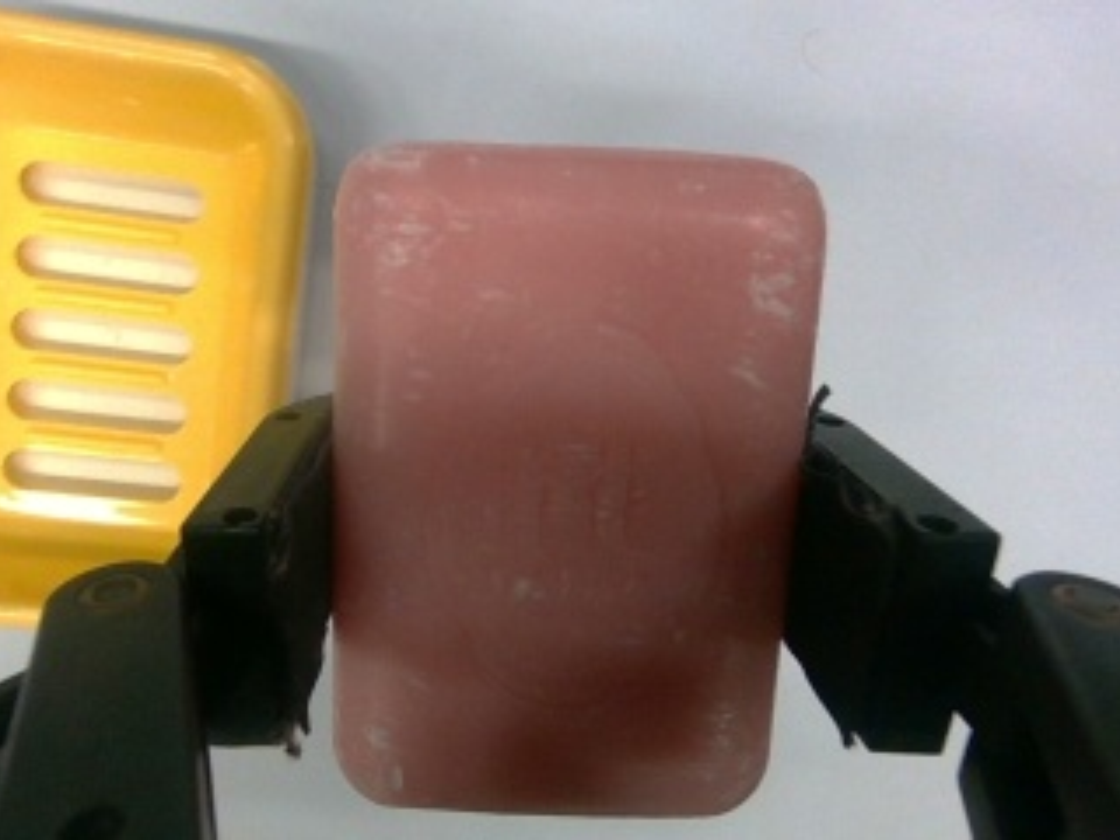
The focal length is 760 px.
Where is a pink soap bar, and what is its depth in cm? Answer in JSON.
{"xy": [579, 285], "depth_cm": 6.9}
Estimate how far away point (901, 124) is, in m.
0.211
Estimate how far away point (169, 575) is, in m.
0.065
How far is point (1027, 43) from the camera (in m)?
0.212
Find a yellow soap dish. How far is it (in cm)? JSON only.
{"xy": [71, 159], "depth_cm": 17.8}
